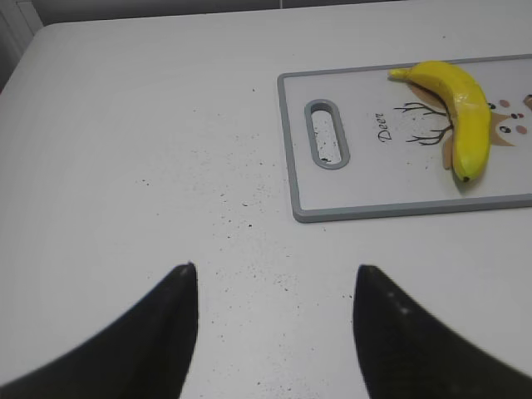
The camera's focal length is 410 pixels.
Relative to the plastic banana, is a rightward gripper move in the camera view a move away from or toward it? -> toward
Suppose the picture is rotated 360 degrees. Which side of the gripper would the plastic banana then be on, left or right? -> right
